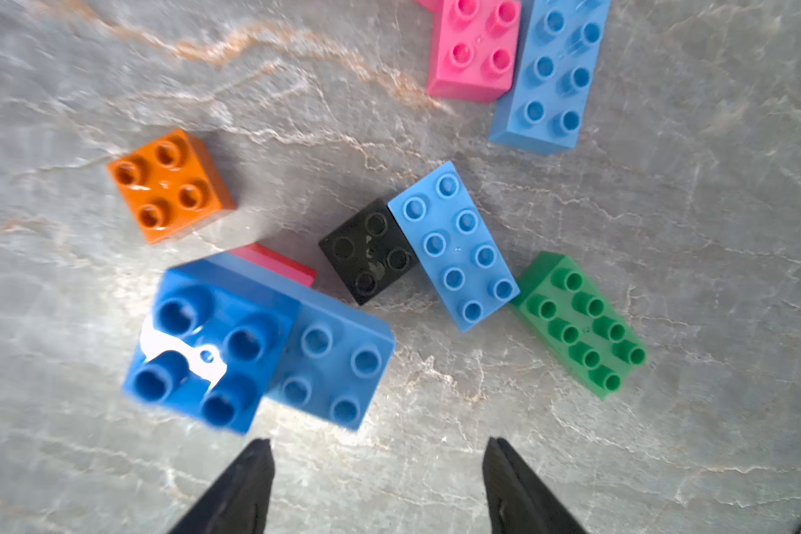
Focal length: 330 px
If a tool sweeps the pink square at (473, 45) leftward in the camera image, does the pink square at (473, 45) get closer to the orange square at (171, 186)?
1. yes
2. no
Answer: 1
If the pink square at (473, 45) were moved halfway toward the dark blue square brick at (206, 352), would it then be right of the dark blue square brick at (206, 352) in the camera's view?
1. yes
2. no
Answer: 1
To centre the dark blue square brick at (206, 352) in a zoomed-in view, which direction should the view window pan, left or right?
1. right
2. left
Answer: 2
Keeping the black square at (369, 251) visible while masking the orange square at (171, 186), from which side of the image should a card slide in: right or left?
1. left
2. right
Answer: 1
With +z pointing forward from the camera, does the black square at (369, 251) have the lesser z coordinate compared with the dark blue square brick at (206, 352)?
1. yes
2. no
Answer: 2
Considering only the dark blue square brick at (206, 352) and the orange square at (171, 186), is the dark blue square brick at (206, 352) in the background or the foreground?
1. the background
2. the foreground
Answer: 2
